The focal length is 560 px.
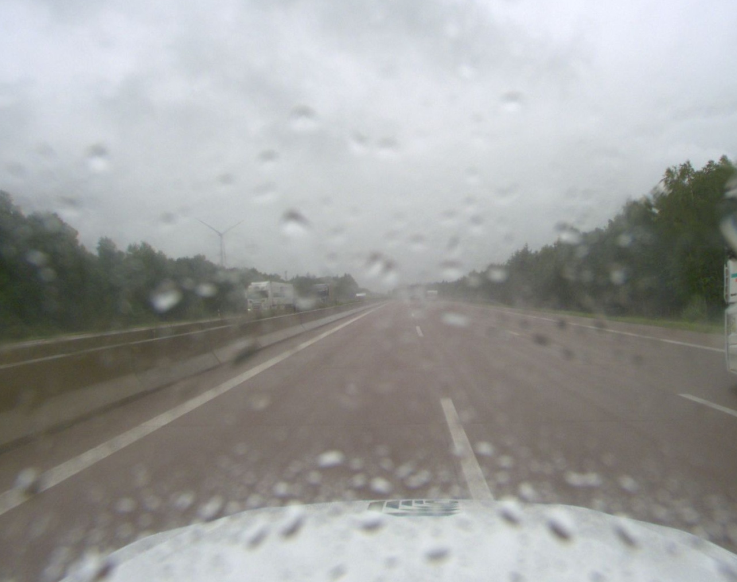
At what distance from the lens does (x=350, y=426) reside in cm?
644

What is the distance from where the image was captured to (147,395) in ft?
28.6

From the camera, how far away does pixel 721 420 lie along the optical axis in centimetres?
617

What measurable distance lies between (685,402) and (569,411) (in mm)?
1811

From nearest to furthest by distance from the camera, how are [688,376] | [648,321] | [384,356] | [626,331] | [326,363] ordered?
[688,376], [326,363], [384,356], [626,331], [648,321]

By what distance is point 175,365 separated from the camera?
1038 centimetres

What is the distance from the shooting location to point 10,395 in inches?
249

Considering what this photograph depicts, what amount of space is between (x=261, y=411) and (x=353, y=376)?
319 centimetres

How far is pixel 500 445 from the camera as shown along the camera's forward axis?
541 cm

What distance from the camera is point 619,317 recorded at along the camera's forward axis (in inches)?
1169

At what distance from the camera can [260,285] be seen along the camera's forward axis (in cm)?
6886

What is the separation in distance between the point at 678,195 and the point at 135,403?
51.5 metres

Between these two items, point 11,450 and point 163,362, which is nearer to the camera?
point 11,450

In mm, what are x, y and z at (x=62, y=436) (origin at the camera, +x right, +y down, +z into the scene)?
(-3344, 1582, 6369)

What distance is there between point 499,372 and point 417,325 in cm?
1510

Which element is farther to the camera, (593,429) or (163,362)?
(163,362)

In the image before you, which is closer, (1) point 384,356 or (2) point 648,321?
(1) point 384,356

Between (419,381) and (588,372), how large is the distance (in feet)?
10.4

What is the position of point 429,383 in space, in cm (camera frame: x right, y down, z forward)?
(102, 152, 916)

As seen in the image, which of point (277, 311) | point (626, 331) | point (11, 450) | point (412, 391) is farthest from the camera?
point (277, 311)

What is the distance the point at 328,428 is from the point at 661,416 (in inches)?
156

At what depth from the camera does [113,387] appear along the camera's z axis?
806cm

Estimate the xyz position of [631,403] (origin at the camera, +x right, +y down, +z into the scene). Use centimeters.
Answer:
(352, 149, 721)
